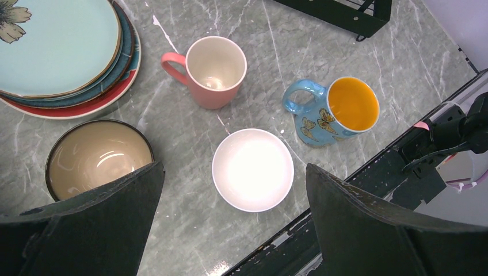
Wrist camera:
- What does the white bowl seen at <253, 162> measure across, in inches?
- 5 in
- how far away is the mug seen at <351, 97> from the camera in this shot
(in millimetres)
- 386 mm
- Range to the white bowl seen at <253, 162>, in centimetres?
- 38 cm
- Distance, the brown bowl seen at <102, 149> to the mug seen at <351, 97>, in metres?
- 0.37 m
